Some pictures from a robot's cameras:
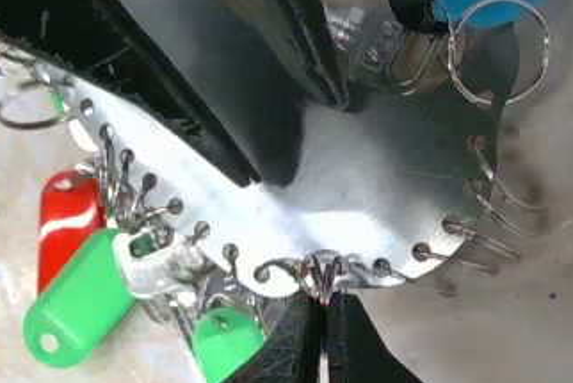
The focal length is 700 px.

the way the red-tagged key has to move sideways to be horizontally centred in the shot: right.
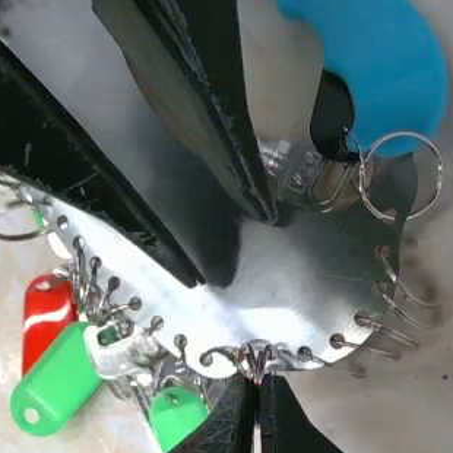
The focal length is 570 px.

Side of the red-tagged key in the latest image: left.
